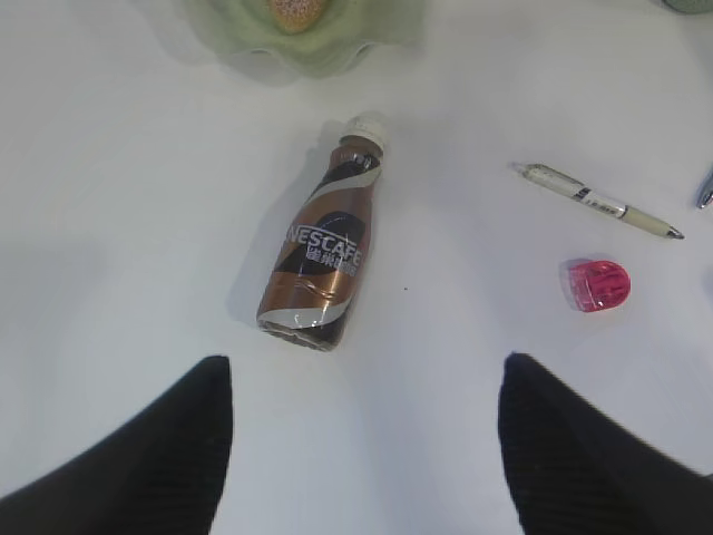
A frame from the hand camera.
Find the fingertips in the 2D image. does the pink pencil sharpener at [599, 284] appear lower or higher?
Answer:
higher
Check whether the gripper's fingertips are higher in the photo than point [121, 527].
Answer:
yes
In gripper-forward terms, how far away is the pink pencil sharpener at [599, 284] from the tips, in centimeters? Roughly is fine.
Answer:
28 centimeters
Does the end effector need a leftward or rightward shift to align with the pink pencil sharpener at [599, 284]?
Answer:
right
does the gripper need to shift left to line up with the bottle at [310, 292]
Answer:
yes
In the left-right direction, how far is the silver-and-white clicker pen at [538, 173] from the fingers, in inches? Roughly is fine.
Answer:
5 inches to the right
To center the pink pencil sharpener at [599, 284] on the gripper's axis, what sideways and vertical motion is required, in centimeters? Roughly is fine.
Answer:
18 centimeters to the right, then 10 centimeters down
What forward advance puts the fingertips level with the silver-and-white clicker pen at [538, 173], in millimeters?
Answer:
329 millimeters
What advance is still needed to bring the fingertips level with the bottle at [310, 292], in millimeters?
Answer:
207 millimeters
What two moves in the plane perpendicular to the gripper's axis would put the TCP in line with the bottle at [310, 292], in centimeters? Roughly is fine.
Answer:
3 centimeters to the left, then 8 centimeters down
